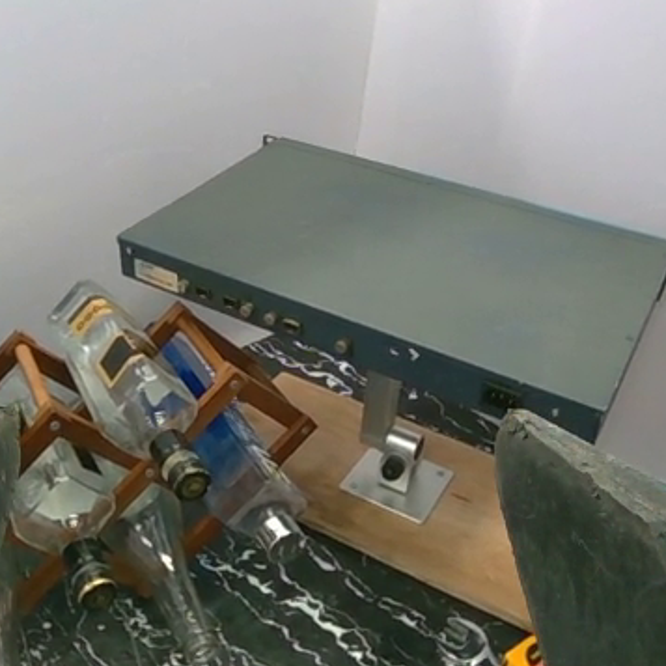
> How wide does the bottle at pixel column 140, row 403 measure? Reply in plain English.
Something like 2.7 inches.
> Tell me the distance between the camera and the wooden board. Reply in plain English.
It's roughly 32.7 inches from the lens.
